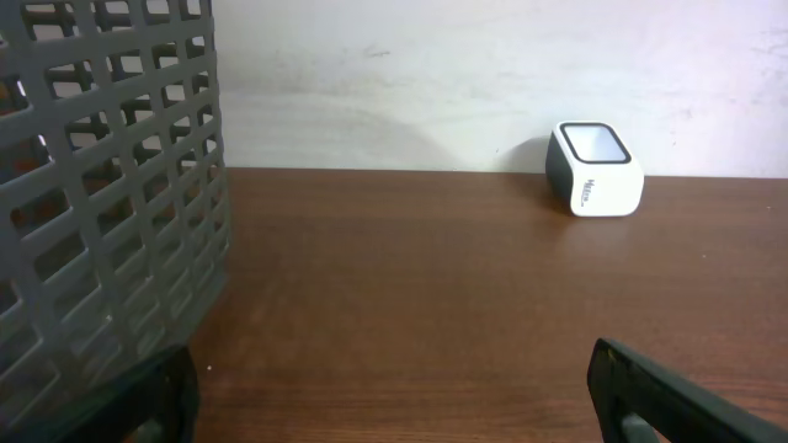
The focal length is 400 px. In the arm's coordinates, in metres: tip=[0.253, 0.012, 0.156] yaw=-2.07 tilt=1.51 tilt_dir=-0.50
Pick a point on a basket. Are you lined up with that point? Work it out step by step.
Basket: at (100, 196)
Where the gripper would land if lowered vertically: below the picture
Error right in the picture ≈ -0.142 m
Error up in the picture ≈ 0.105 m
Picture right, in the arm's axes = (cos(yaw), sin(yaw)) = (cos(-2.07), sin(-2.07)) = (-0.479, -0.878)
Picture up, in the arm's axes = (-sin(yaw), cos(yaw)) = (0.878, -0.479)
Move = error right × picture right + error up × picture up = -0.142 × (-0.479, -0.878) + 0.105 × (0.878, -0.479) = (0.160, 0.074) m
Target = tip + move = (0.253, 0.012) + (0.160, 0.074) = (0.413, 0.086) m
Distance to move = √(0.160² + 0.074²) = 0.176 m
Lined up (within 0.02 m)? 0.176 ≥ 0.02, so no
